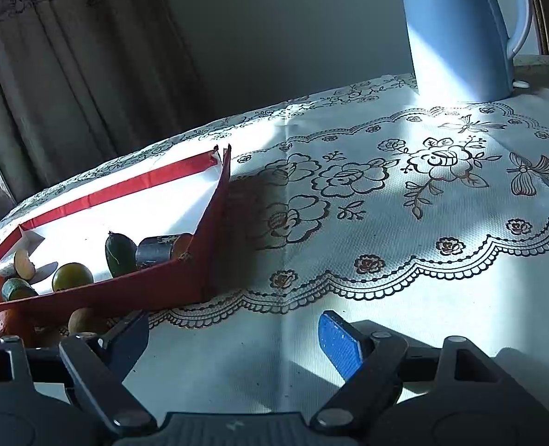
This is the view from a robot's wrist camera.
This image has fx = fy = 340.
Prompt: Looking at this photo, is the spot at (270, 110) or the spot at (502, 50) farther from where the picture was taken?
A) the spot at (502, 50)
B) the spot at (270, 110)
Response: B

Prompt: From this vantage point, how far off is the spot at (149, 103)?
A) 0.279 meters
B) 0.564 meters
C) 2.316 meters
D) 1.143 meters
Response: D

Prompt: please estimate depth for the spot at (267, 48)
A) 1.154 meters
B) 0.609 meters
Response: A

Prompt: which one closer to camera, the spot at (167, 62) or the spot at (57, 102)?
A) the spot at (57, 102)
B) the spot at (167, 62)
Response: A

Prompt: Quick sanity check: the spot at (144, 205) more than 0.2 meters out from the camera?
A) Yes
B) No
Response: A

